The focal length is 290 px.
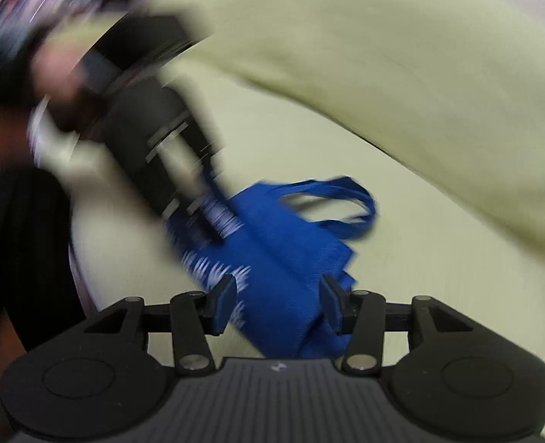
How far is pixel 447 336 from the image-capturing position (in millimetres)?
60

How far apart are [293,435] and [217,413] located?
0.015m

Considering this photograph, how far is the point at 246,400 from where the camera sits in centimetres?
4.8

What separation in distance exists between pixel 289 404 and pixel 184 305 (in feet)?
0.179

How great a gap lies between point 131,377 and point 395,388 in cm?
5.6

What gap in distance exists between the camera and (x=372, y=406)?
0.043 m

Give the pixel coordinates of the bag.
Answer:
(285, 247)

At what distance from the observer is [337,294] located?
0.343ft

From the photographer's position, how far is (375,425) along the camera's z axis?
0.126 feet

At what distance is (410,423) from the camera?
0.122 feet

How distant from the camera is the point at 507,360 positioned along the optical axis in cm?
4.4

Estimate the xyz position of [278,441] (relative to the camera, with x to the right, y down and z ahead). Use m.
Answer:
(0.000, 0.037, 0.038)

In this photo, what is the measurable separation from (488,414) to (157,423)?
62 millimetres

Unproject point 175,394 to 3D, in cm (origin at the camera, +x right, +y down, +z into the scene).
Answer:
(-2.0, 3.5, 4.8)

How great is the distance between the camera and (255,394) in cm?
4.9
